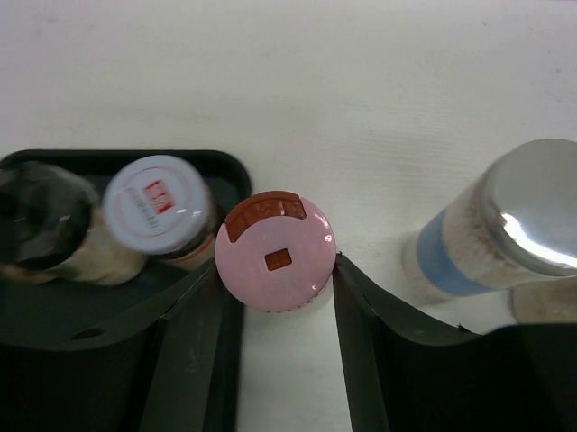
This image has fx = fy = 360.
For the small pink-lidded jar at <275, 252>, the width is 0.045 m.
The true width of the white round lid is 0.059 m.
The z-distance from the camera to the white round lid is 0.205 m.
